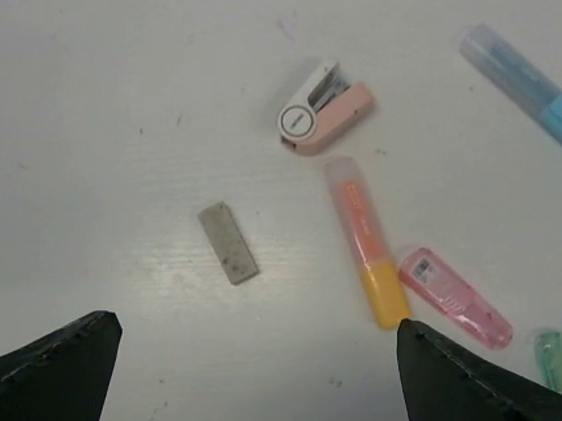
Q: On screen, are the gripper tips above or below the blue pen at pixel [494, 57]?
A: below
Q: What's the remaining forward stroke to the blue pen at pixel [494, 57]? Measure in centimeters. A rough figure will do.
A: 25 centimeters
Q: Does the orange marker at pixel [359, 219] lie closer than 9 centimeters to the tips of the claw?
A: no
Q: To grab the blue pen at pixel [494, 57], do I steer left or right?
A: right
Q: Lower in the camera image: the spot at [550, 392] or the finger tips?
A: the spot at [550, 392]
